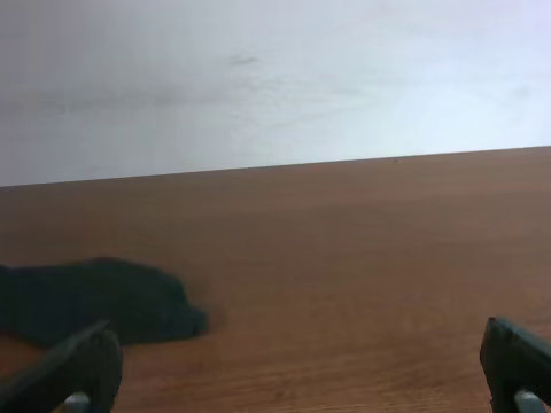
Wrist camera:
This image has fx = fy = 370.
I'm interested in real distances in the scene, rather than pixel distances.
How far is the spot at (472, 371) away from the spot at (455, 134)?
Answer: I get 0.445 m.
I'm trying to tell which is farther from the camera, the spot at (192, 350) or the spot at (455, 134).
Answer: The more distant is the spot at (455, 134).
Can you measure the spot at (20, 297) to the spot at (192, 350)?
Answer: That's roughly 0.160 m.
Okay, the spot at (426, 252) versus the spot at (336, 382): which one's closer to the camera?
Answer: It's the spot at (336, 382).
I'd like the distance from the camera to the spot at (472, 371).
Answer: I'd say 0.265 m.
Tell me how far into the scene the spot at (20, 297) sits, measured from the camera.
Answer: It's roughly 0.338 m from the lens.
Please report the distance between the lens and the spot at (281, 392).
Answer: Somewhere near 0.268 m.
